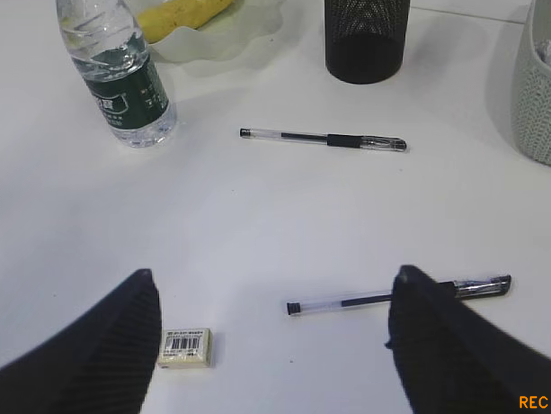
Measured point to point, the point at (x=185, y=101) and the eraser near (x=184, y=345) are 263 mm apart.
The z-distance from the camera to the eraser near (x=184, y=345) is 291 mm.
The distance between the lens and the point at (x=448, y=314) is 92 mm.
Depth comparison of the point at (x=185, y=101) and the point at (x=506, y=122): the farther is the point at (x=185, y=101).
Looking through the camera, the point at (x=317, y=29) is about 509 mm away.
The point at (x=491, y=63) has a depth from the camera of 439 mm.
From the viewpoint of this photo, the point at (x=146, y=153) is 418 mm away.
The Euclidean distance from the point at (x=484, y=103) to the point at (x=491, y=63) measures 63 mm.
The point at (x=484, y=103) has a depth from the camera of 406 mm.
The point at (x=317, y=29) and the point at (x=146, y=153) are 250 mm apart.
